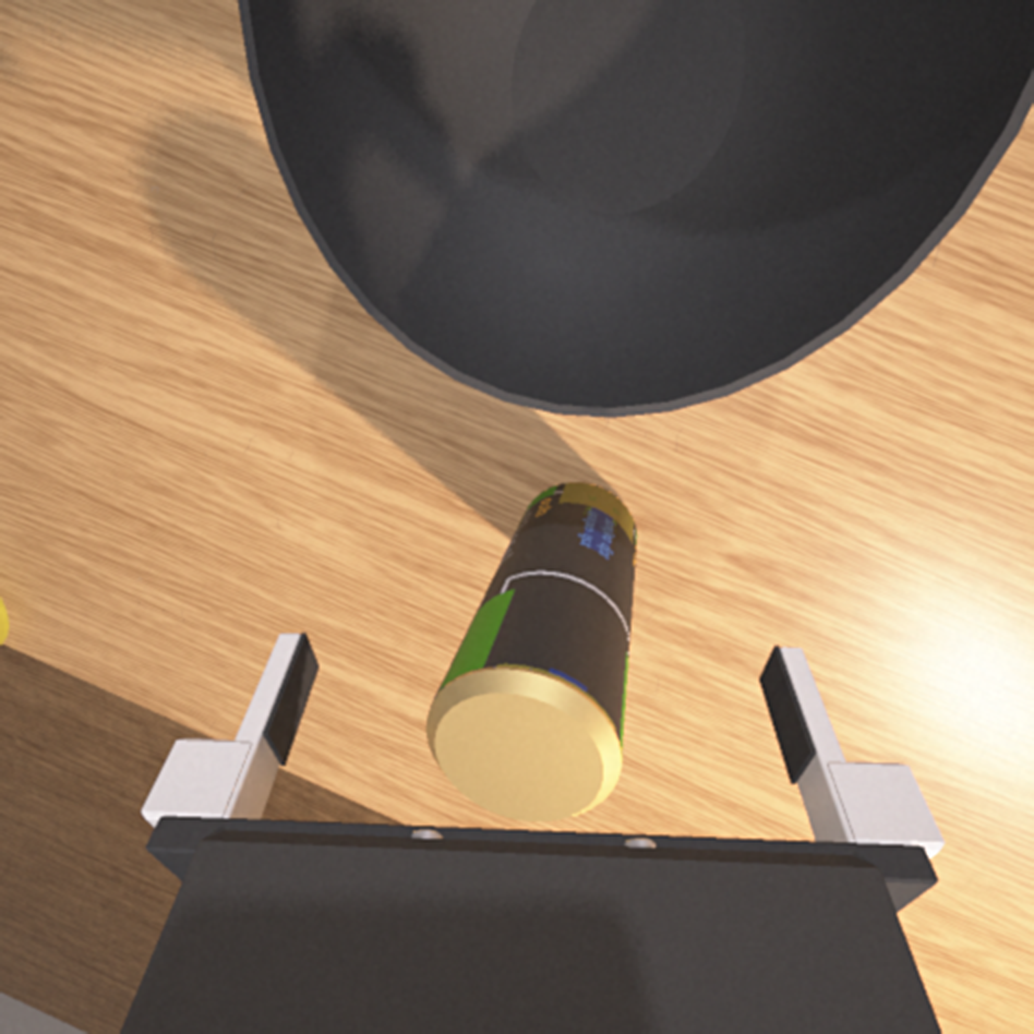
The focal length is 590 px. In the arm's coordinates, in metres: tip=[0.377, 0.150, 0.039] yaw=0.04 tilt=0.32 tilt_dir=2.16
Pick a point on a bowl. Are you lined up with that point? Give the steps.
Bowl: pixel (632, 174)
Where the gripper would land: (591, 466)
Gap right in the picture ≈ 0.008 m
Gap up in the picture ≈ 0.110 m
Picture right, in the arm's axes = (cos(yaw), sin(yaw)) = (cos(0.04), sin(0.04)) = (0.999, 0.040)
Picture up, in the arm's axes = (-sin(yaw), cos(yaw)) = (-0.040, 0.999)
Move = gap right × picture right + gap up × picture up = 0.008 × (0.999, 0.040) + 0.110 × (-0.040, 0.999) = (0.004, 0.110) m
New position = tip + move = (0.377, 0.150) + (0.004, 0.110) = (0.381, 0.260) m
Length of the move = √(0.004² + 0.110²) = 0.110 m
Lined up (within 0.02 m)? 0.110 ≥ 0.02, so no
